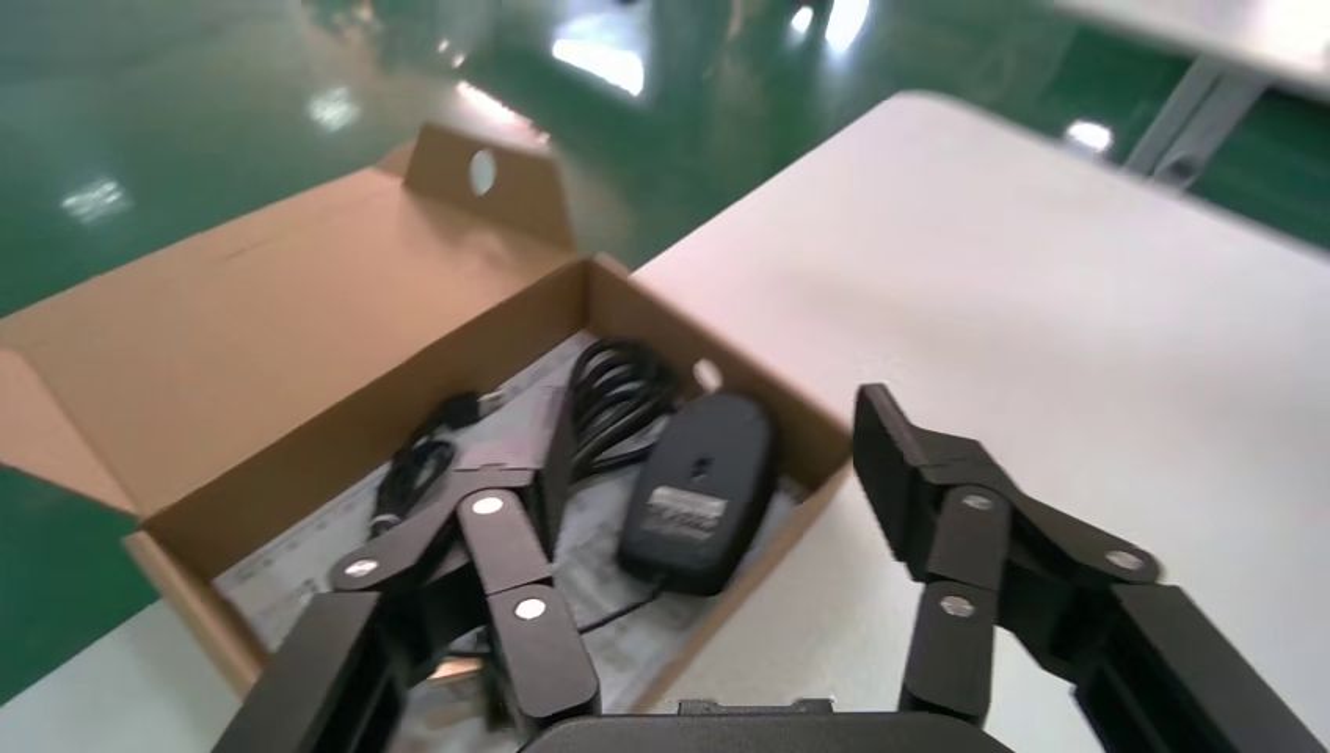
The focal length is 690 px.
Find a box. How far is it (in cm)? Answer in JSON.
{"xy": [236, 353], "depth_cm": 31.5}
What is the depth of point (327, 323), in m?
0.331
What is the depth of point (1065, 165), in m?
0.635
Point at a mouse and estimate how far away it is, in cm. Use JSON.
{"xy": [701, 487], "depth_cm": 30.2}
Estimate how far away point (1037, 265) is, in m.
0.522
